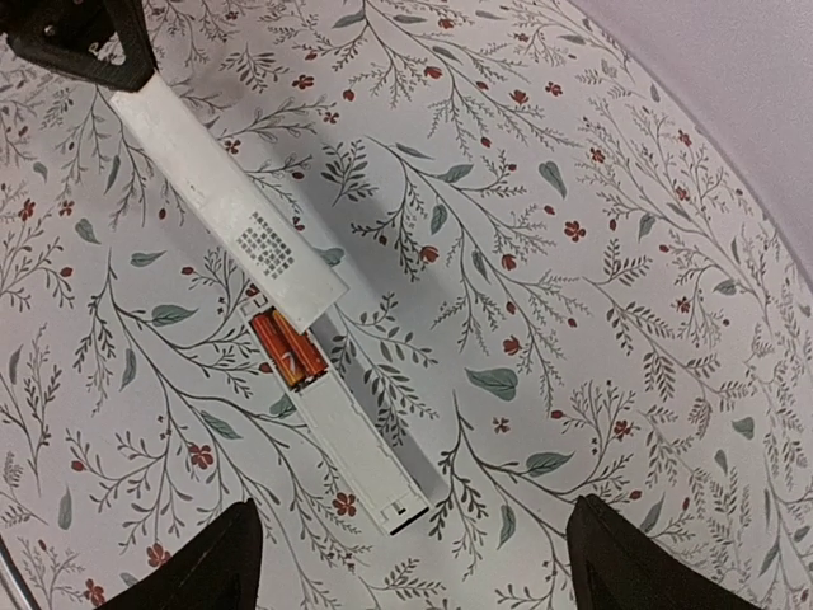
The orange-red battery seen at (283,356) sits 14.8 cm from the gripper's fingertips.
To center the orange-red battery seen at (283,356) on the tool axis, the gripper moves 6.7 cm left and 3.2 cm down.
